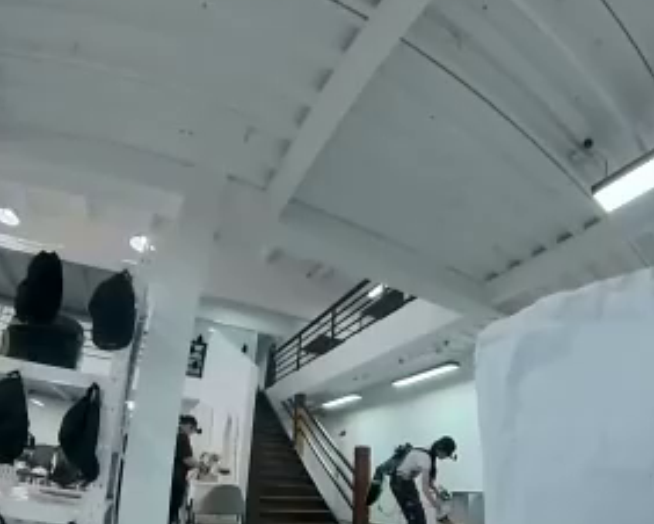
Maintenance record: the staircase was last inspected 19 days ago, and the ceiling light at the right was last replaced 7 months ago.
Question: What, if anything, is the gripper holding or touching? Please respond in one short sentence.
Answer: No gripper is clearly visible, and nothing can be seen being held or touched.

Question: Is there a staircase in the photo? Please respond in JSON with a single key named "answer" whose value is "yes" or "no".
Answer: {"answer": "yes"}

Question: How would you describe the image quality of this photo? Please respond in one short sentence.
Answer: The image is somewhat blurry and low in resolution, with little fine detail.

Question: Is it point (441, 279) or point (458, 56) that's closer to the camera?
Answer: point (458, 56)

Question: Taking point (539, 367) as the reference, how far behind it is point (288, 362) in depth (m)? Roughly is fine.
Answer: roughly 5.6 m

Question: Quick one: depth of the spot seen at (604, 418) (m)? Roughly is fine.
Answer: roughly 0.2 m

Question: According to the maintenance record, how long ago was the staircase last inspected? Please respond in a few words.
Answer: 19 days ago

